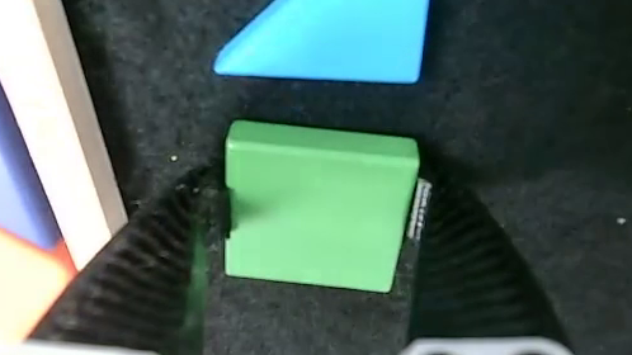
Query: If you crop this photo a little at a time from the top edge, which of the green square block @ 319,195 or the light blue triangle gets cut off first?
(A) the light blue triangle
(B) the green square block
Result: A
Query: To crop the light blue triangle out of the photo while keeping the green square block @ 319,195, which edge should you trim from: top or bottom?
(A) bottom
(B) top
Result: B
